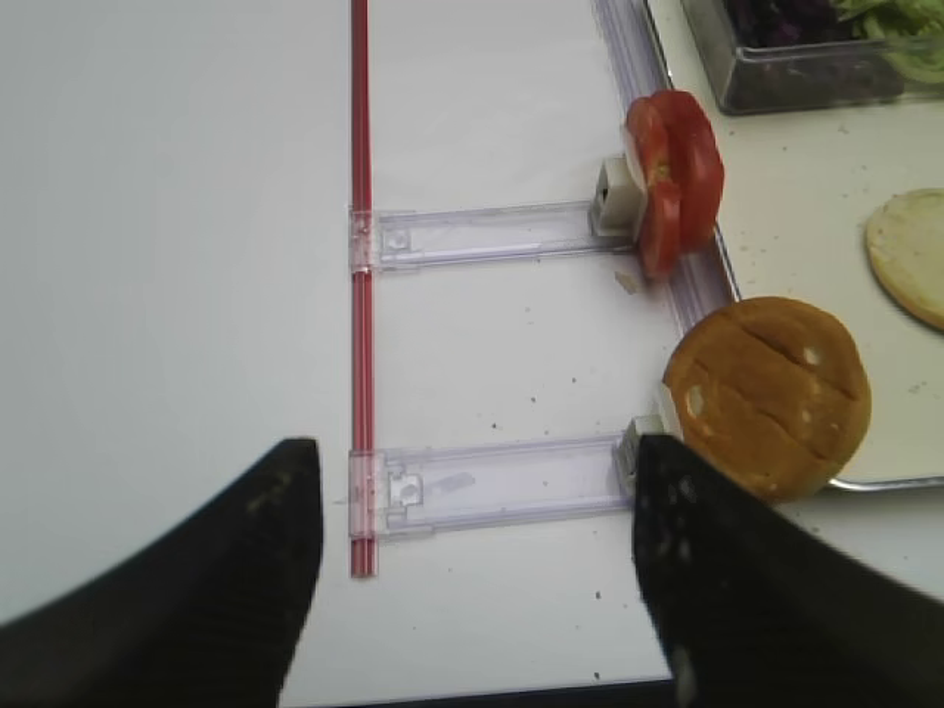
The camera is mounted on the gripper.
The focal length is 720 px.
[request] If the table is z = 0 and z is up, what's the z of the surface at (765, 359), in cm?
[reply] 5.4 cm
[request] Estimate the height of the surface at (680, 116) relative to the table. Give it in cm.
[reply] 6.5 cm
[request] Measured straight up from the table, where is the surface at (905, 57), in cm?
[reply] 3.6 cm
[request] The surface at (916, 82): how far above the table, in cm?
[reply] 1.6 cm
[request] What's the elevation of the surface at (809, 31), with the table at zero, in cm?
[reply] 2.2 cm
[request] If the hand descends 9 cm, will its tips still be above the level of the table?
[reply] Yes
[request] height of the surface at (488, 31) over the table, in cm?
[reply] 0.0 cm
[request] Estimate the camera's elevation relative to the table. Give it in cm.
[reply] 32.3 cm
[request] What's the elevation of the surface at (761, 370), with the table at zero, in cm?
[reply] 5.2 cm
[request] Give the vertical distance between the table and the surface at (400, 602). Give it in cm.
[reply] 0.0 cm
